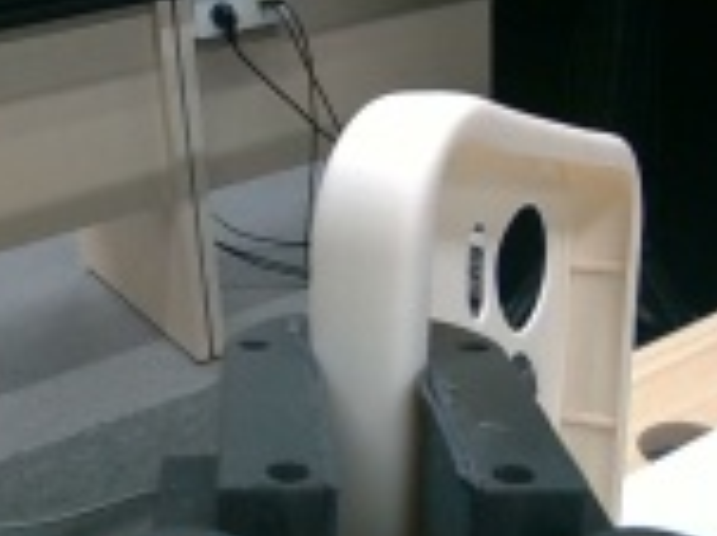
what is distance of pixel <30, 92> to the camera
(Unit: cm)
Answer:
159.8
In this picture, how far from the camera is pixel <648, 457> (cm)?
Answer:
54.8
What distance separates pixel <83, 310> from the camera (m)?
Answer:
2.186
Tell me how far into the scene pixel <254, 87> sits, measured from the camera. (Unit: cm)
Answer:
177.5
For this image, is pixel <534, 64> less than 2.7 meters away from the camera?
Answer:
Yes
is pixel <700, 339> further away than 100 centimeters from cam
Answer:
No
